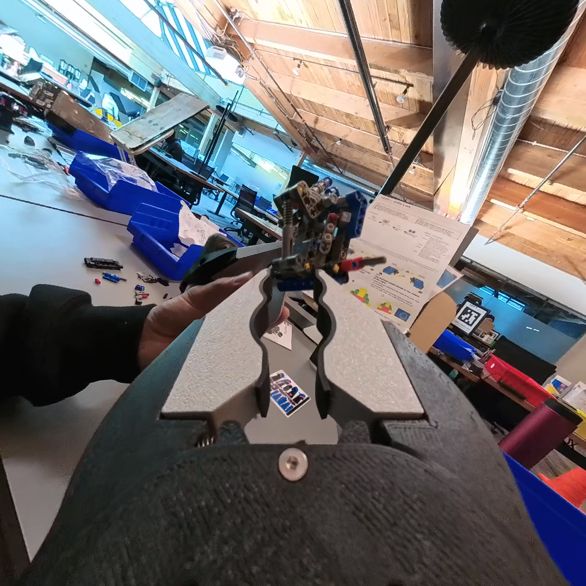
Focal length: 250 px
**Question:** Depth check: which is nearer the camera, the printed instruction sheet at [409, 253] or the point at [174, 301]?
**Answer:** Between the printed instruction sheet at [409, 253] and the point at [174, 301], the one that comes first in depth is the point at [174, 301].

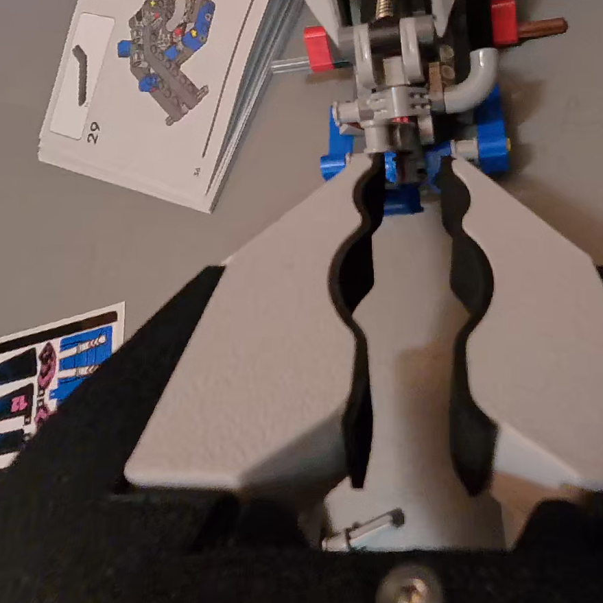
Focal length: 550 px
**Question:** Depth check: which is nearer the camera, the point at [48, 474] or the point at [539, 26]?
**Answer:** Between the point at [48, 474] and the point at [539, 26], the one that comes first in depth is the point at [48, 474].

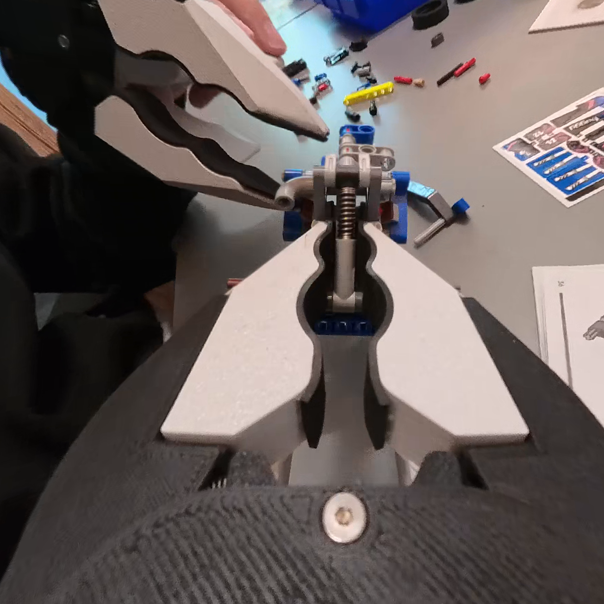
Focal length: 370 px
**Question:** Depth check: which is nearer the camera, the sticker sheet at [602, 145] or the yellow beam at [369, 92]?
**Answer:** Between the sticker sheet at [602, 145] and the yellow beam at [369, 92], the one that comes first in depth is the sticker sheet.

